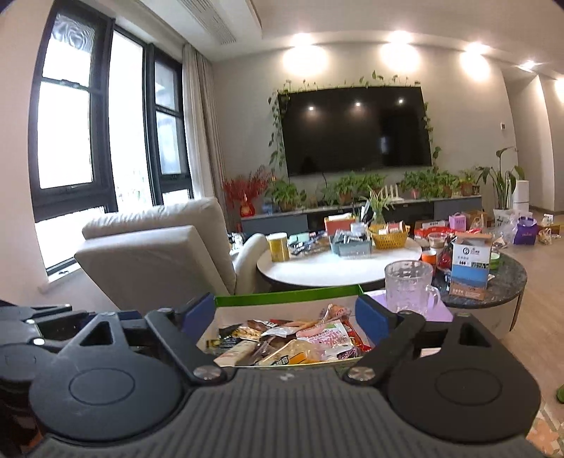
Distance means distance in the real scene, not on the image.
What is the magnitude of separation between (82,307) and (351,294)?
4.174 feet

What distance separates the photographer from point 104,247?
708 mm

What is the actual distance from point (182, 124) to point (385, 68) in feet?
7.229

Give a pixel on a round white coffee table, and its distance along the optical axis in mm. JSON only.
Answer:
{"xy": [338, 266], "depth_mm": 996}

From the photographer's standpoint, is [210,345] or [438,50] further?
[438,50]

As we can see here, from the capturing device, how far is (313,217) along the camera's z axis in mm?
2520

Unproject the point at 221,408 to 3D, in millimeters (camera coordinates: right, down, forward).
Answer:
(-12, 33, 41)

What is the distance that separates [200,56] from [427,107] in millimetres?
2505

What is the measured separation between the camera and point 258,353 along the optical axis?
1.114 ft

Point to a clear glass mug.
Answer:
(410, 287)

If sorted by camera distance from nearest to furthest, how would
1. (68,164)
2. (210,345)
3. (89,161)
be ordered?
(210,345) < (68,164) < (89,161)

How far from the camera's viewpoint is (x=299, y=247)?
1.217m

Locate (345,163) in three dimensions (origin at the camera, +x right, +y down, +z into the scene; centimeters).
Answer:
(60.6, -71.4, 252.5)

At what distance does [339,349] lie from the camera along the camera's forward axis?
30.9 cm

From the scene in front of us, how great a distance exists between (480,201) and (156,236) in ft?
9.750

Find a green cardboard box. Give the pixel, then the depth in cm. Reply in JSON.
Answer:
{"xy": [282, 299], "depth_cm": 46.2}

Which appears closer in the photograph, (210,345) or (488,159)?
(210,345)

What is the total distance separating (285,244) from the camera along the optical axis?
1150 millimetres

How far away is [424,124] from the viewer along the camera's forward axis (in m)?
2.320

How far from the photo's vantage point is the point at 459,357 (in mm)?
52
